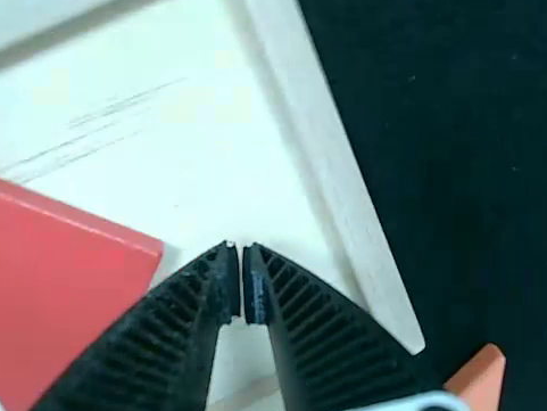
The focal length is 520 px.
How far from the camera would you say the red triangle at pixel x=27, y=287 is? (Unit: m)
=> about 0.126 m
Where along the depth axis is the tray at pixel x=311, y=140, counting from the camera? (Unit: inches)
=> about 4.9 in
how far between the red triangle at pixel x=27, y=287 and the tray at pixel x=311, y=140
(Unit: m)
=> about 0.077 m
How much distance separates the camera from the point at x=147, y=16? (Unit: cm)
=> about 11.2 cm
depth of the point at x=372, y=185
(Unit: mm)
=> about 137 mm
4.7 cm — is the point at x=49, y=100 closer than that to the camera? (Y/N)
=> N
